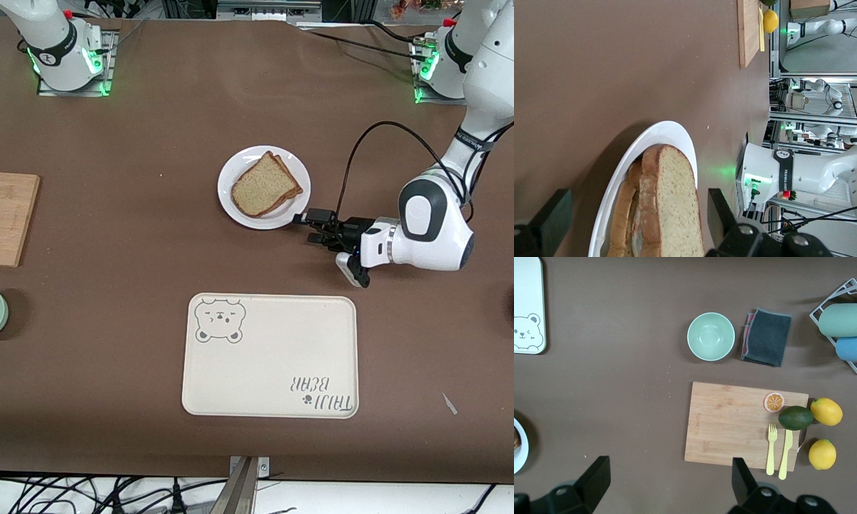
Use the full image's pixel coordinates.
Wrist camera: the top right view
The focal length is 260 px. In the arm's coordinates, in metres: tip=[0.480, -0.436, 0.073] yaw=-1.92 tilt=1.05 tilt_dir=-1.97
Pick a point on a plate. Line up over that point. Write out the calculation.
Plate: pixel (640, 145)
Going straight down, the gripper lands at: (556, 173)
Error right in the picture ≈ 0.080 m
Error up in the picture ≈ 0.003 m
Picture right, in the arm's axes = (cos(yaw), sin(yaw)) = (cos(-1.92), sin(-1.92)) = (-0.342, -0.940)
Picture up, in the arm's axes = (-sin(yaw), cos(yaw)) = (0.940, -0.342)
Move = error right * picture right + error up * picture up = 0.080 * (-0.342, -0.940) + 0.003 * (0.940, -0.342) = (-0.025, -0.076) m
Target = tip + move = (0.480, -0.436) + (-0.025, -0.076) = (0.455, -0.512) m
Distance to move = sqrt((-0.025)^2 + (-0.076)^2) = 0.080 m
Already lined up (within 0.02 m)? 0.080 >= 0.02, so no
